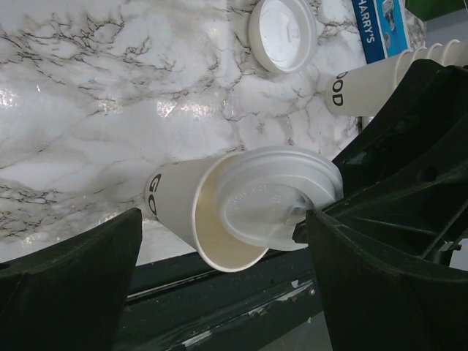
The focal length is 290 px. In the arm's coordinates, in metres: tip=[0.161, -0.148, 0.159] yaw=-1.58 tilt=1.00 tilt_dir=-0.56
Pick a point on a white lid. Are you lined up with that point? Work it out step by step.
White lid: at (281, 25)
Where the gripper would land, going straight down: (186, 205)
Gap right in the picture ≈ 0.179 m
Gap up in the picture ≈ 0.187 m
Picture right, in the arm's axes = (cos(yaw), sin(yaw)) = (cos(-1.58), sin(-1.58)) = (-0.009, -1.000)
Picture up, in the arm's axes = (-sin(yaw), cos(yaw)) = (1.000, -0.009)
Move = gap right * picture right + gap up * picture up = 0.179 * (-0.009, -1.000) + 0.187 * (1.000, -0.009) = (0.185, -0.181) m
Target = tip + move = (0.161, -0.148) + (0.185, -0.181) = (0.346, -0.329) m
Length of the move = sqrt(0.185^2 + (-0.181)^2) = 0.259 m
Lined up (within 0.02 m)? 0.259 >= 0.02, so no
